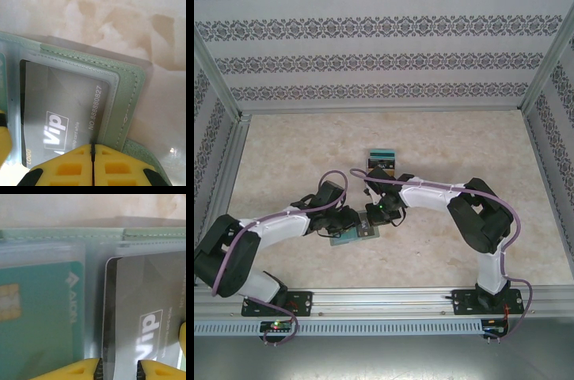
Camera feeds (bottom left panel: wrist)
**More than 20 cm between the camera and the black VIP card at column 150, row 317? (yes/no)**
no

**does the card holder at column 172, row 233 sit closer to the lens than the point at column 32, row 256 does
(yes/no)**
no

